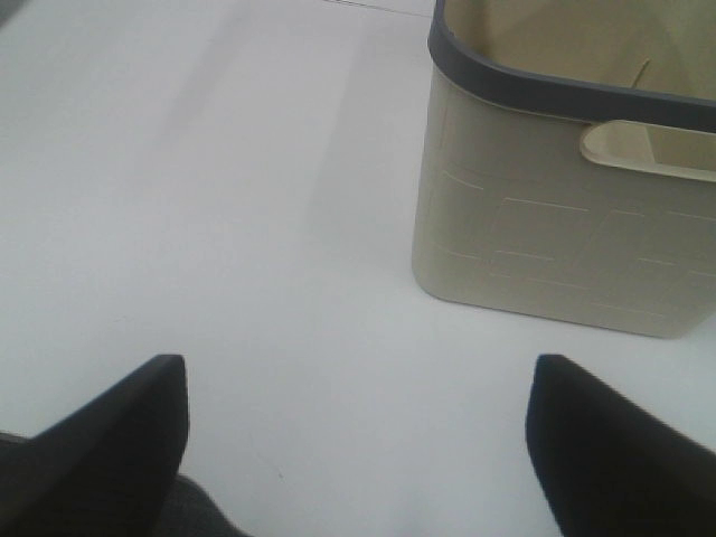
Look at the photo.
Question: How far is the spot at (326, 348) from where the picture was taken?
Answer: 16.0in

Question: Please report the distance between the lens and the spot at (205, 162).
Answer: 20.2in

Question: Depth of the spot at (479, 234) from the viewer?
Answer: 14.1in

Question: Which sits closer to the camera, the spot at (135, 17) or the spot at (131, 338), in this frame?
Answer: The spot at (131, 338)

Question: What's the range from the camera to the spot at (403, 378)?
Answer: 15.5in

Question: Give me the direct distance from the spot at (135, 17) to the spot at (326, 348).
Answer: 18.7in

